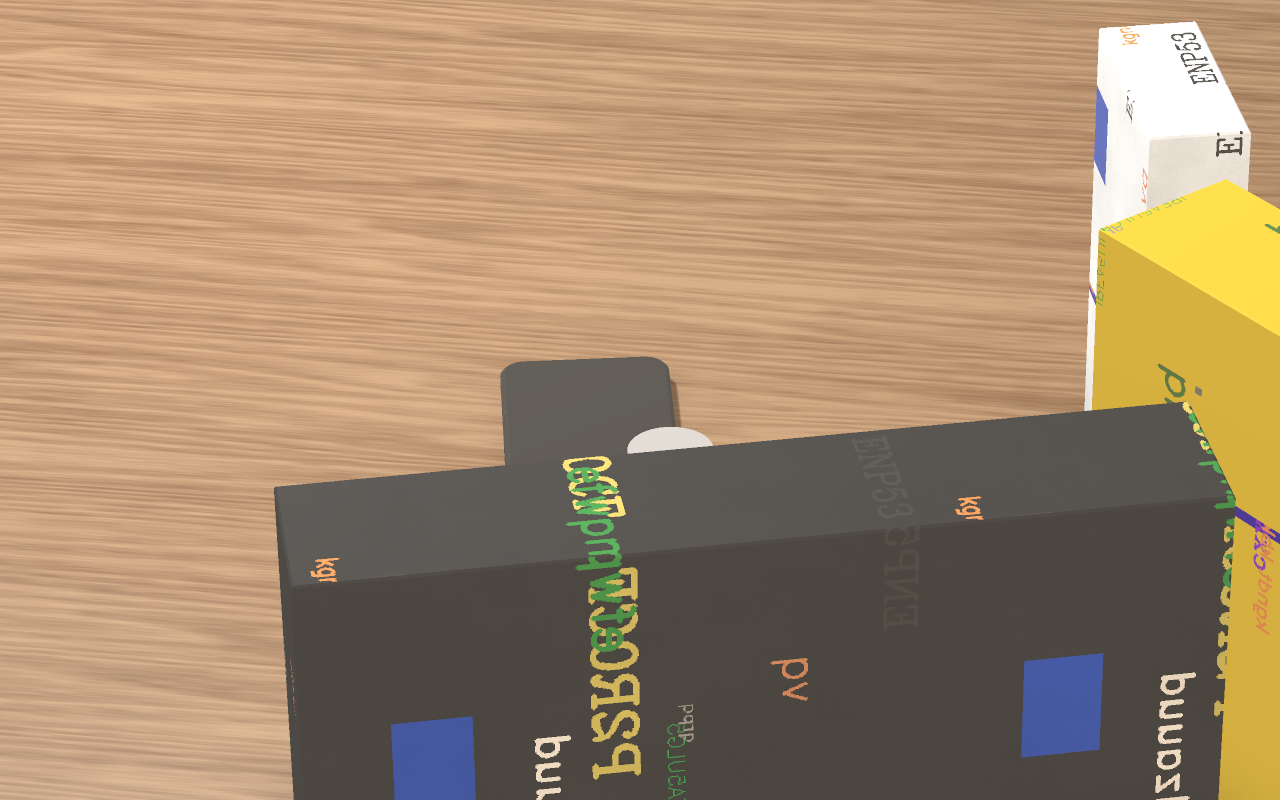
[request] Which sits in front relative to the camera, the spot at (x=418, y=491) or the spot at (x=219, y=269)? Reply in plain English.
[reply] It's the spot at (x=418, y=491).
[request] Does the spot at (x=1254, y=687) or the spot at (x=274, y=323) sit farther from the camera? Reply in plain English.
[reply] The spot at (x=274, y=323) is the more distant one.
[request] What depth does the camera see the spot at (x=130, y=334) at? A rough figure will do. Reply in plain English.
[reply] It's 7 feet away.
